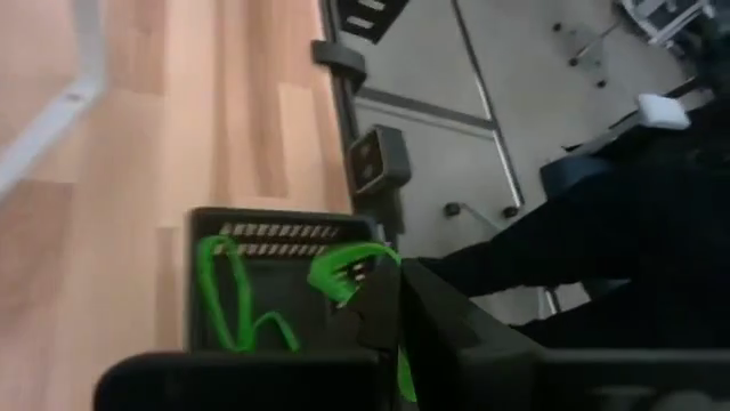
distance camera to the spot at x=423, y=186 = 1.6 metres
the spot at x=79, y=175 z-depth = 0.2 metres
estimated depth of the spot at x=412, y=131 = 1.7 metres
